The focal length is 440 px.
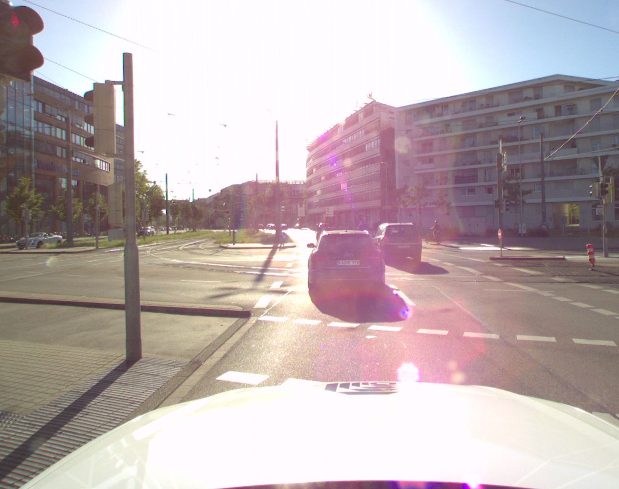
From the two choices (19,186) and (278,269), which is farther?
(19,186)

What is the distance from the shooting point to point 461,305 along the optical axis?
8127 millimetres

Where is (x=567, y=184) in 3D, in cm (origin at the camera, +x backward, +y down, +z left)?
(-5645, -815, -3590)

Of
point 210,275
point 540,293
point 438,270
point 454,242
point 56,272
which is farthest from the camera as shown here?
point 454,242

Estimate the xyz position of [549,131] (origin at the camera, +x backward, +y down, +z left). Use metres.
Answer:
(-57.39, -15.71, -34.06)

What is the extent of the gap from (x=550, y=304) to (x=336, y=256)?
4.33m

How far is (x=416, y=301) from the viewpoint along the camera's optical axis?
28.6 ft

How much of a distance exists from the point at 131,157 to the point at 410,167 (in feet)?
236

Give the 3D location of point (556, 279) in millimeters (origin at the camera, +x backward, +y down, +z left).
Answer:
(-11546, 972, -6905)

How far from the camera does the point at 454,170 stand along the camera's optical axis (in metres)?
67.7

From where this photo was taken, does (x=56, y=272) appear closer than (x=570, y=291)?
No

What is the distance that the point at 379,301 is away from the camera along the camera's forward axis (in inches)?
355

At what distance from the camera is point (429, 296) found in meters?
9.15

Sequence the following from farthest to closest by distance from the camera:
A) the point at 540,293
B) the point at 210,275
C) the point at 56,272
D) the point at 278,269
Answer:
1. the point at 56,272
2. the point at 278,269
3. the point at 210,275
4. the point at 540,293

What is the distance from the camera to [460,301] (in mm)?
8535

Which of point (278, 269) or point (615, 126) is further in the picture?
point (615, 126)

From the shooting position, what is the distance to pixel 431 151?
6972 cm

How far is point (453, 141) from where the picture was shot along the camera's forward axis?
6724 centimetres

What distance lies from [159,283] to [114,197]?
885cm

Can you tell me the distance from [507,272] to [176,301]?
9929mm

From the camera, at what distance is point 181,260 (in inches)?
907

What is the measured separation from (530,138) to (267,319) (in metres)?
63.5

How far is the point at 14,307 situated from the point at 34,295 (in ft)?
4.18
